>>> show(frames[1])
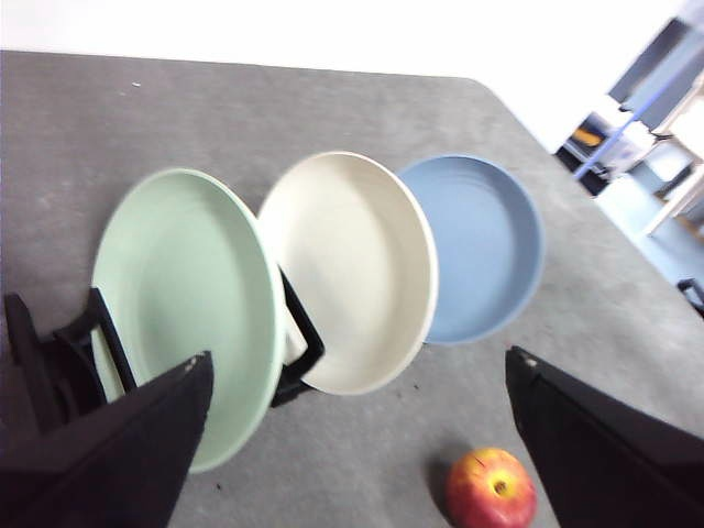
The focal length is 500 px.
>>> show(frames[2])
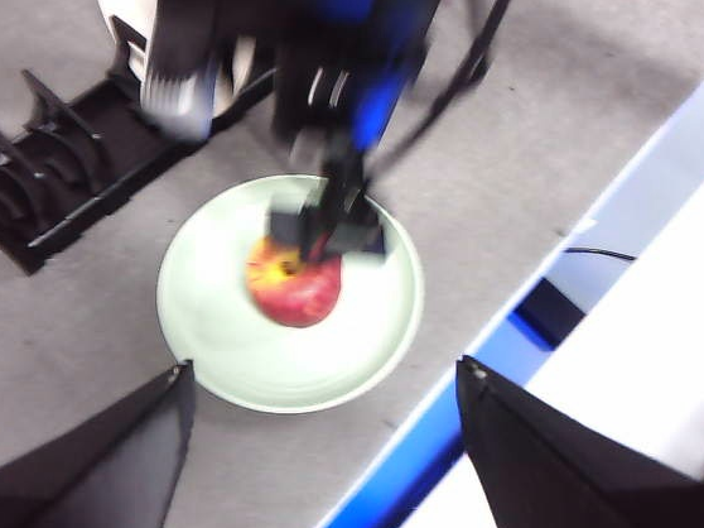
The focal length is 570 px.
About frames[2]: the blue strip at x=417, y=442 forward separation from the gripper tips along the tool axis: 22.7 centimetres
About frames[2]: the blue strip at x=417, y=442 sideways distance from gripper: Right 6.6 centimetres
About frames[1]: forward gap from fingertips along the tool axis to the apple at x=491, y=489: 20.5 centimetres
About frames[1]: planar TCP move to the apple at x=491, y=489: Right 10.7 centimetres and down 24.5 centimetres
